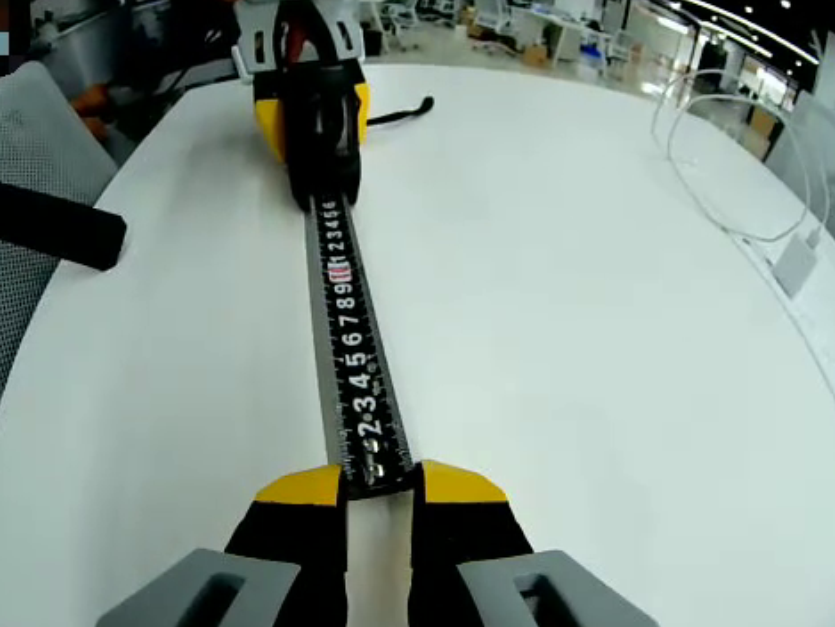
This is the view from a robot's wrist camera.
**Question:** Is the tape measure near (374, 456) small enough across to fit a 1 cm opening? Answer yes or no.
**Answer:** No

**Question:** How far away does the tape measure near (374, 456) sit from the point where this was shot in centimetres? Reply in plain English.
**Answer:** Depth: 12 cm.

